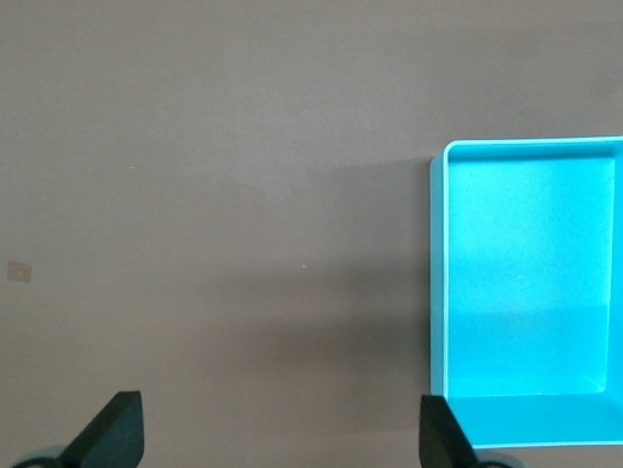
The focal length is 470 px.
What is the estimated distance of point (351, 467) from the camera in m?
0.601

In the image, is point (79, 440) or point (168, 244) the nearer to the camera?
point (79, 440)

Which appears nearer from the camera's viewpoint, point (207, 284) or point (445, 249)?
point (445, 249)

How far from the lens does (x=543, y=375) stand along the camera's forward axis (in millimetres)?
582

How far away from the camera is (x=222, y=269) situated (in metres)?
0.579

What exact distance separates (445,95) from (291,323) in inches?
12.99

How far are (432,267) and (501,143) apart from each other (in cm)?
17.4

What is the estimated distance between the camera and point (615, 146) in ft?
1.636

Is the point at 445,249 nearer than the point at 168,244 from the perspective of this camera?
Yes

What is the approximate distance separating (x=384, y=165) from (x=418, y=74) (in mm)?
112

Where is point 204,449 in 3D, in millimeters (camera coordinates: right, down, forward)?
(-138, 276, 604)

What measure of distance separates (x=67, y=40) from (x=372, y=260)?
44.6cm

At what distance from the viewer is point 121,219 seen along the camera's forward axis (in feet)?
1.891

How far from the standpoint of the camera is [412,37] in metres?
0.546

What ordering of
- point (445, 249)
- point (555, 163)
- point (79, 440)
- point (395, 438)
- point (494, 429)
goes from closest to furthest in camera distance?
point (79, 440), point (445, 249), point (494, 429), point (555, 163), point (395, 438)

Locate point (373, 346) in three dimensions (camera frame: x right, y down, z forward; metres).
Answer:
(0.077, 0.140, 0.584)

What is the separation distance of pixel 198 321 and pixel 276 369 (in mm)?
115

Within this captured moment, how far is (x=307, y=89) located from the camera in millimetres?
555

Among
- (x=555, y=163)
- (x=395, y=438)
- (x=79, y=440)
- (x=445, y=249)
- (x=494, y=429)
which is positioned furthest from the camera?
(x=395, y=438)

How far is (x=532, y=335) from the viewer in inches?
22.71

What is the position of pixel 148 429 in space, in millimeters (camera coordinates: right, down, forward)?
(-209, 251, 603)

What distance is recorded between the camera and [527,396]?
58.1 centimetres

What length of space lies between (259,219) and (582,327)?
41.9 cm
